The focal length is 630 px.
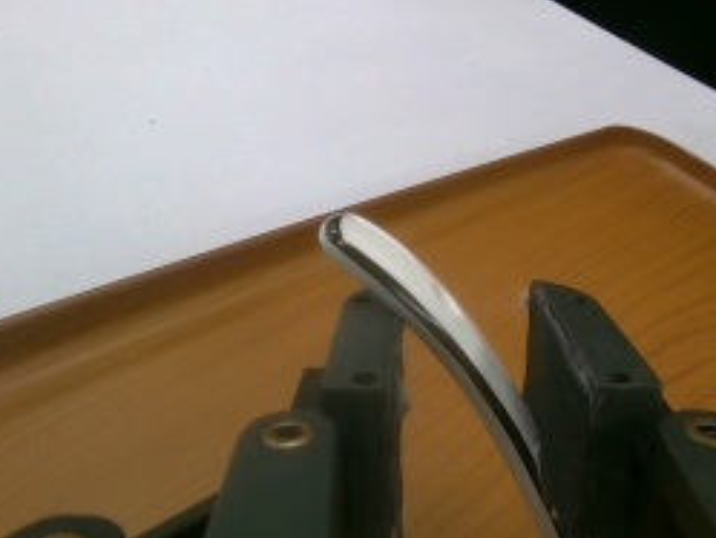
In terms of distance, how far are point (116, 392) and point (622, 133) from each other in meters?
0.297

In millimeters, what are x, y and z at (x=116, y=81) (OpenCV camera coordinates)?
(-98, -76, 266)

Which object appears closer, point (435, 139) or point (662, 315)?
point (662, 315)

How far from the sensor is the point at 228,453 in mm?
144

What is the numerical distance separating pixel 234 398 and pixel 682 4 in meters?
1.158

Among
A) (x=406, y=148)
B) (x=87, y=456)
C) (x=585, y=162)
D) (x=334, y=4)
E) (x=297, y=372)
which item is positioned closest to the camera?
(x=87, y=456)

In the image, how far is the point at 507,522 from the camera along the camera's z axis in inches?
5.74

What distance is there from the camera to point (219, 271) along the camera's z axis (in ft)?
0.599

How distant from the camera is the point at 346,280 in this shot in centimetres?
20.0

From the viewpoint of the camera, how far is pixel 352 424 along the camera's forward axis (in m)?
0.072

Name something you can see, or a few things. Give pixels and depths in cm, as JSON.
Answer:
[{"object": "curved handle", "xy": [452, 346], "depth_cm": 8.5}]

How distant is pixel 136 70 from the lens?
0.279 m

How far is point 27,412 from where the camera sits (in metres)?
0.141

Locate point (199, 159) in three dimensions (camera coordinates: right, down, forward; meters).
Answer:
(-0.058, -0.040, 0.238)

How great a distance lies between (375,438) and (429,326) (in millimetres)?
18

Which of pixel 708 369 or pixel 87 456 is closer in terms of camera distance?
pixel 87 456

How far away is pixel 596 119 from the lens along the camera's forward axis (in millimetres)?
377

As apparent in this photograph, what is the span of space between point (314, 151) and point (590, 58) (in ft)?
0.994
